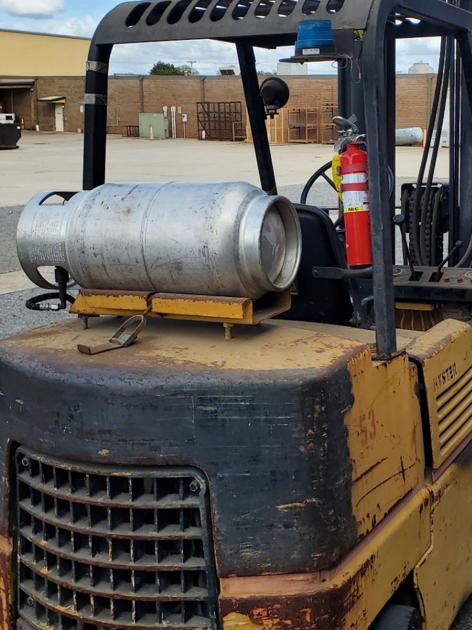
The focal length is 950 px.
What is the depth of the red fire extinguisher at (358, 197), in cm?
283.6
